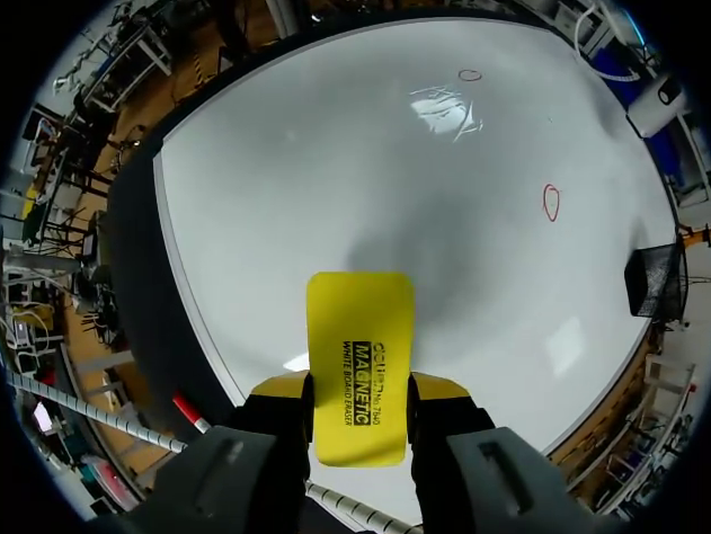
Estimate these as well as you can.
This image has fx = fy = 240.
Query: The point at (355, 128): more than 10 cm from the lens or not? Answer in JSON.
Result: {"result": true}
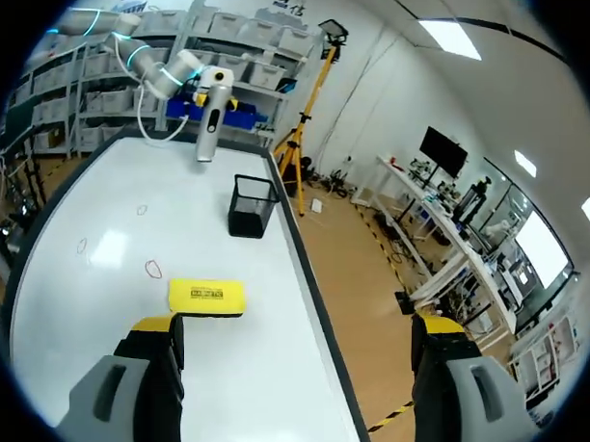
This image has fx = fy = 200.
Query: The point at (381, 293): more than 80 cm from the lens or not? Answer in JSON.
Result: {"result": true}
